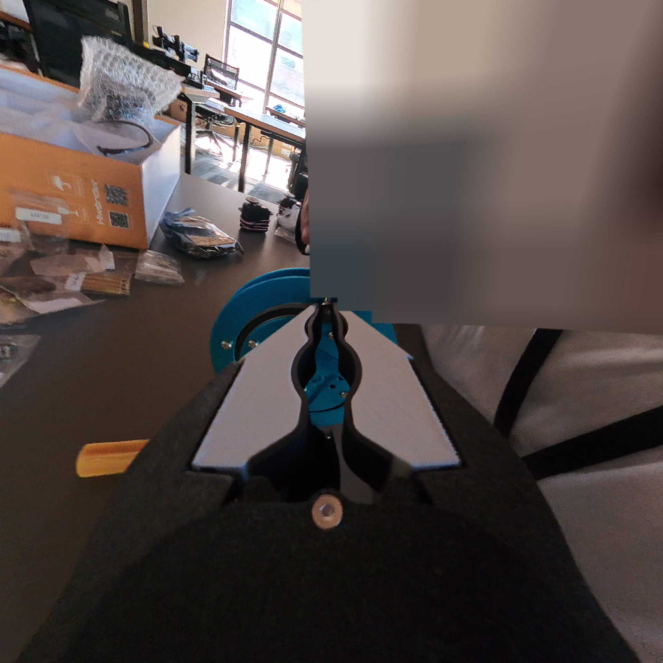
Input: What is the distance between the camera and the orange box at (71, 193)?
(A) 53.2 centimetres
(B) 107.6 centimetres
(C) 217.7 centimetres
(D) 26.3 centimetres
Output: (D)
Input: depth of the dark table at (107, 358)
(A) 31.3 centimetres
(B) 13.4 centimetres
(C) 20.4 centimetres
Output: (C)
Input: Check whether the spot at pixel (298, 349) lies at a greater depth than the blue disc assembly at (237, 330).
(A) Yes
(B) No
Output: (B)
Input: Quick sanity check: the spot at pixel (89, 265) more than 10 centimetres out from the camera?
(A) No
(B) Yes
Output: (B)
